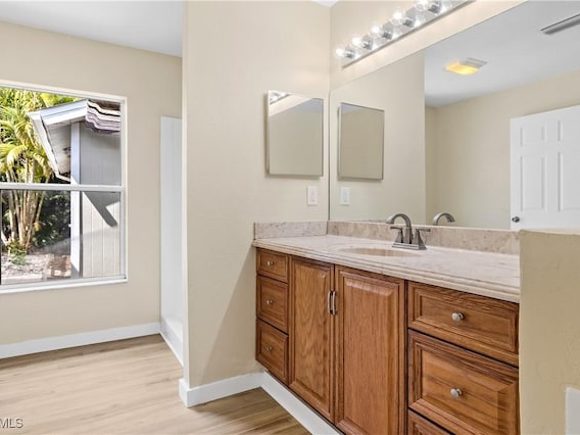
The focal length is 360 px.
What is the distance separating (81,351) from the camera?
8.87 feet

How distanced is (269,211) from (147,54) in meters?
1.98

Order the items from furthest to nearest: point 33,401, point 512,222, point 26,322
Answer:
point 26,322 → point 33,401 → point 512,222

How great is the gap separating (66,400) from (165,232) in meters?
1.49

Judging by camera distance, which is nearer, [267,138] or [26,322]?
[267,138]

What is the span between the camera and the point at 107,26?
2.65 metres

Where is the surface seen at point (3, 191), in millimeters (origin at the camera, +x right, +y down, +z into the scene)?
(-2156, -196, 2646)

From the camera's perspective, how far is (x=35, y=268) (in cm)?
281

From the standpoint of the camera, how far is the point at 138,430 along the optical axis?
5.72 feet

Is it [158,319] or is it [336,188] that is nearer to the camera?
[336,188]

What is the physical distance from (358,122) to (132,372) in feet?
7.22

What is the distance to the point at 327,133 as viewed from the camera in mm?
2407

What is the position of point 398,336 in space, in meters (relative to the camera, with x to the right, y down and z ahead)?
(0.37, 0.40, 1.23)

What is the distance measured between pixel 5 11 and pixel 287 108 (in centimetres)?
210

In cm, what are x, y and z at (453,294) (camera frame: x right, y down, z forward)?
(47, 22, 106)

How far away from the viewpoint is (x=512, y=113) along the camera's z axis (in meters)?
1.53

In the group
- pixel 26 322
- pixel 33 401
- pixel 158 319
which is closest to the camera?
pixel 33 401

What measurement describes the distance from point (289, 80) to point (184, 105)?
0.70m

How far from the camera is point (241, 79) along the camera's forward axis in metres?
2.10

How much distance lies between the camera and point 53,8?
2.41 meters

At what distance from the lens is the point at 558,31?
1.40 metres

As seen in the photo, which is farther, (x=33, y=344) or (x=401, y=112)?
(x=33, y=344)

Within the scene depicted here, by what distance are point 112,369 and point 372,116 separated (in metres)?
2.36
